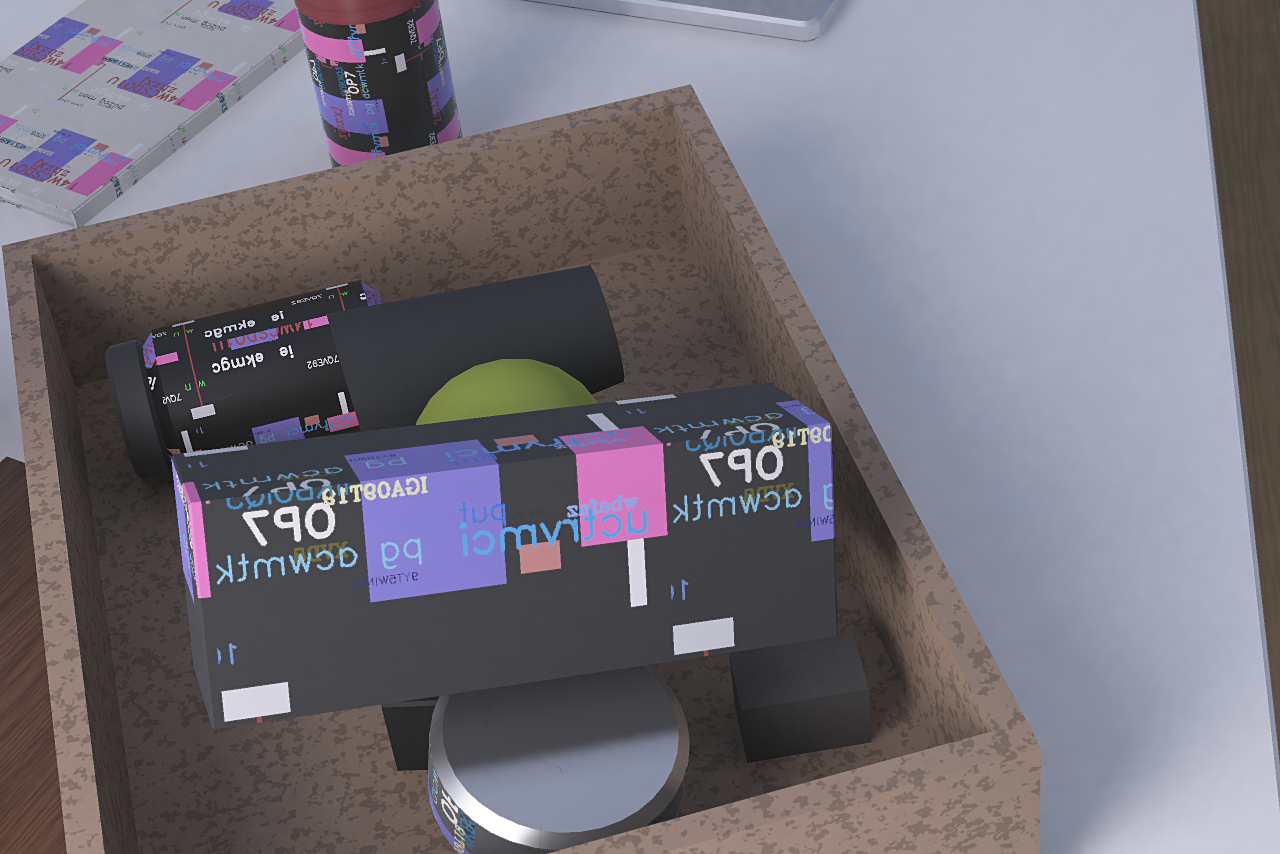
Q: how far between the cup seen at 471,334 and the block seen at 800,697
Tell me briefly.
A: Looks like 0.185m.
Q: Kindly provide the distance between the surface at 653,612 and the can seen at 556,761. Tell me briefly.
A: Straight line: 0.058m.
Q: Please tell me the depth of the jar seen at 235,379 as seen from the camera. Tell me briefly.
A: Approximately 0.959m.
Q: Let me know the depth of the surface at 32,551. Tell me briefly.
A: Close to 0.976m.
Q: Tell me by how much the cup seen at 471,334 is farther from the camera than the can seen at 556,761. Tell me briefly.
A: Roughly 0.120m.
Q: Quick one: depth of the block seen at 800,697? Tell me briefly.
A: About 0.835m from the camera.
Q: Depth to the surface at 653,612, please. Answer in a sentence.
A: The surface at 653,612 sits about 0.774m away.
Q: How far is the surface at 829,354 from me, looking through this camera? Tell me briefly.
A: Looks like 0.902m.
